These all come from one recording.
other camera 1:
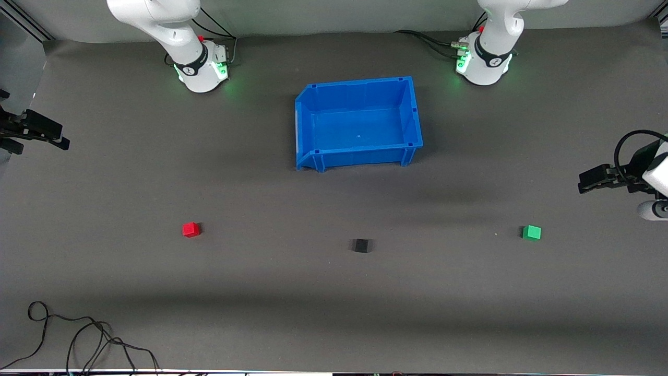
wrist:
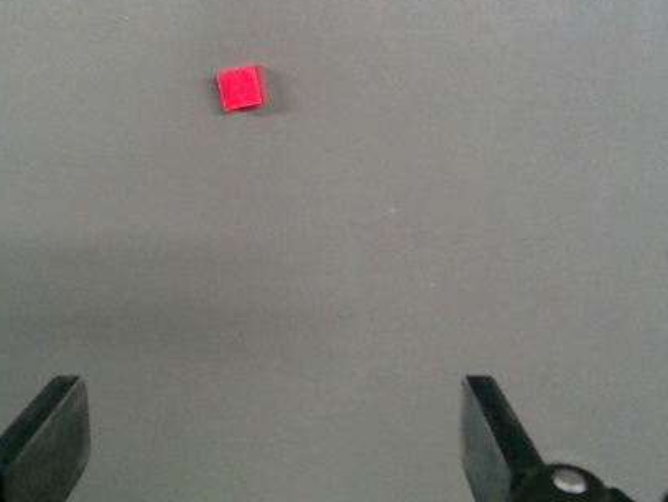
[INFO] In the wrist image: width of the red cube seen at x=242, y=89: 4 centimeters.
